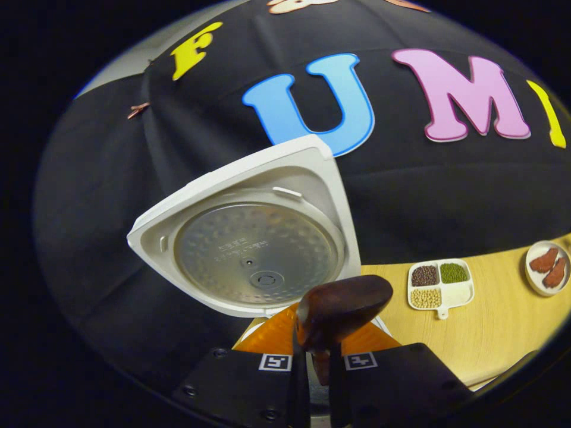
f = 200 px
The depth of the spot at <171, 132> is 56.0 centimeters.
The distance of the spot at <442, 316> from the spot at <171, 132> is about 100.8 centimeters.
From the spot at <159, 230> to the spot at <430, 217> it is 56.3 centimeters.
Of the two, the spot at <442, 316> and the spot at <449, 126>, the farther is the spot at <449, 126>.
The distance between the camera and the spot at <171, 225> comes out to 16.3 centimeters.
